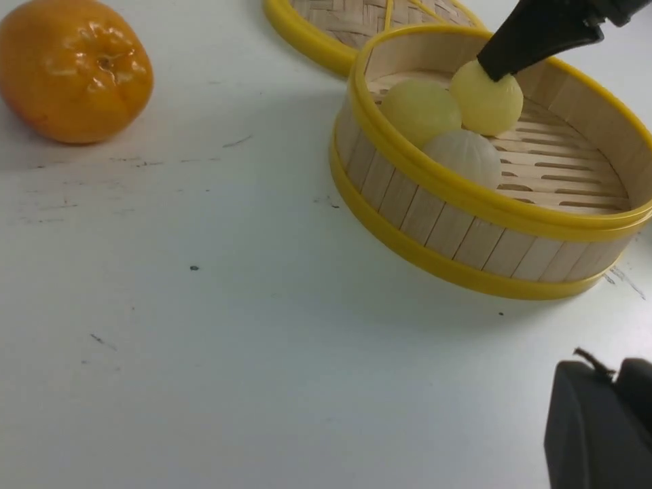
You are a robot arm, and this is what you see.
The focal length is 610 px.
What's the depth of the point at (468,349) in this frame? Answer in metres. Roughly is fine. Roughly 0.33 metres.
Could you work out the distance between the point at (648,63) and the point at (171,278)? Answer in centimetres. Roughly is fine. The distance is about 66 centimetres.
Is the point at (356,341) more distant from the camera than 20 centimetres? Yes.
